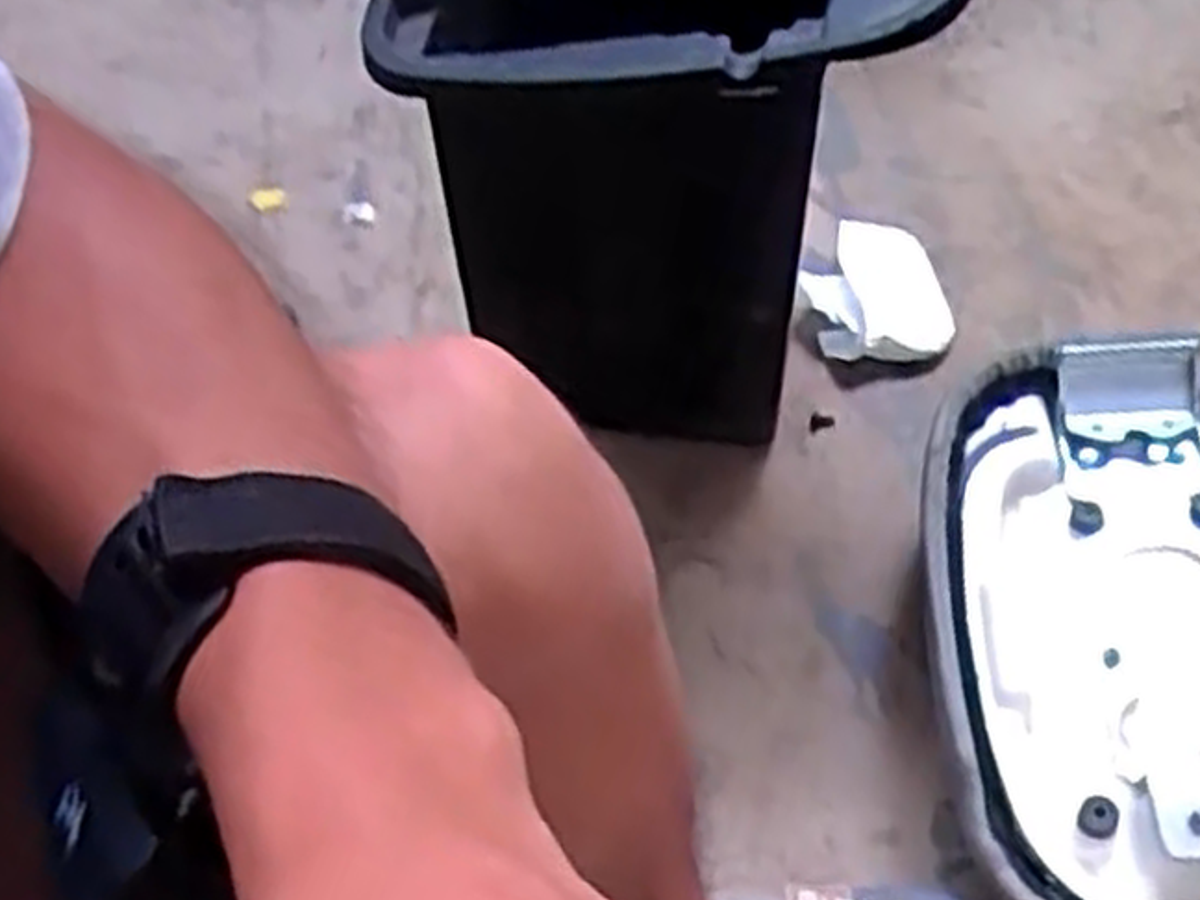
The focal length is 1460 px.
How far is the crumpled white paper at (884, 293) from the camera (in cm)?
95.8
